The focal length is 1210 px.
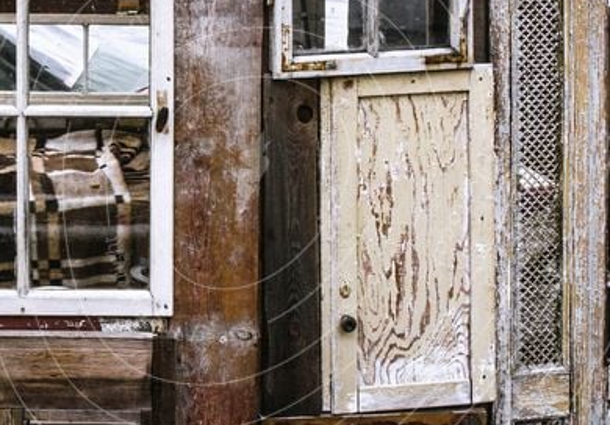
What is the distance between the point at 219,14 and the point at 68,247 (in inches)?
29.2

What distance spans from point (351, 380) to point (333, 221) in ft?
1.45

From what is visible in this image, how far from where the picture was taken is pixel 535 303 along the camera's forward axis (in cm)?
342

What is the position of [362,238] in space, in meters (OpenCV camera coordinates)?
(0.15, 0.07, 3.30)

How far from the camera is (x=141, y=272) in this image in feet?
10.7

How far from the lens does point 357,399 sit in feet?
10.9

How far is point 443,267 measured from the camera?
10.9 feet

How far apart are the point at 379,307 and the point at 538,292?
0.46 metres

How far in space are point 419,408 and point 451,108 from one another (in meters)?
0.83

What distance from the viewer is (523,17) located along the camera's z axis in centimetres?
332

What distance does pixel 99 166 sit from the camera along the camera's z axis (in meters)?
3.22

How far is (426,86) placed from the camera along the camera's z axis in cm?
327

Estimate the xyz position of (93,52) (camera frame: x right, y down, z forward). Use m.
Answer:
(-0.56, -0.42, 3.16)

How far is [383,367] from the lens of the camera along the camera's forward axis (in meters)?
3.34

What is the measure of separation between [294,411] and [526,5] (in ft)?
4.18

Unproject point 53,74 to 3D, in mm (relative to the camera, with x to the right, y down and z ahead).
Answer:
(-662, -365, 3177)

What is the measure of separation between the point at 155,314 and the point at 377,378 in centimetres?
64

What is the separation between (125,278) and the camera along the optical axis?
3.26 m
